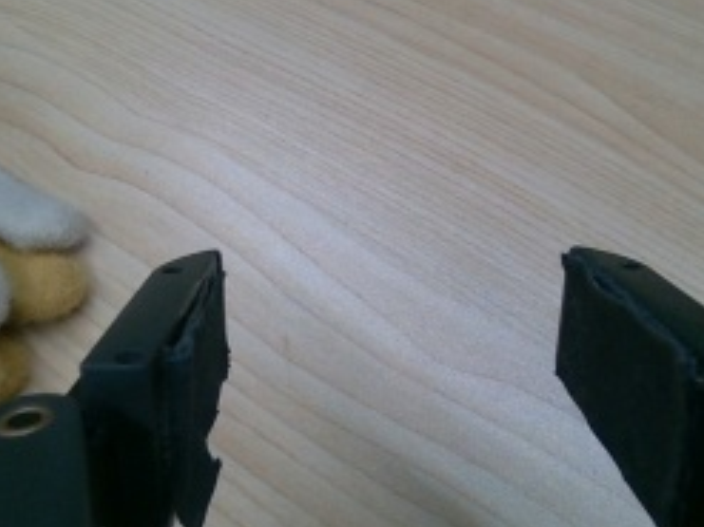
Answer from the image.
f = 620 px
What is the true 3D distance from point (x=591, y=95) to point (x=329, y=149)? No need to be exact. Tell me briefly.
The distance separating point (x=591, y=95) and point (x=329, y=149) is roughly 4 in.
Estimate the distance from the camera to point (x=329, y=149). No need to be exact. Tell me briefly.
The z-distance from the camera to point (x=329, y=149) is 8 in.
Point (x=391, y=468) closer than 10 in to the lens? Return a boolean.
True
Estimate how far from the lens point (x=178, y=226) is. No need to be exact. Answer in a sentence.
The estimated depth of point (x=178, y=226) from the camera is 7 in.
Check if point (x=289, y=272) is closer to camera than point (x=591, y=95). Return a boolean.
True
Farther one, point (x=269, y=98) or point (x=186, y=414)? Answer in a sentence.
Depth comparison of point (x=269, y=98) and point (x=186, y=414): the farther is point (x=269, y=98).
Point (x=186, y=414) from point (x=391, y=468), distance? No need to be exact. Tell me briefly.
The distance separating point (x=186, y=414) and point (x=391, y=468) is roughly 3 in.
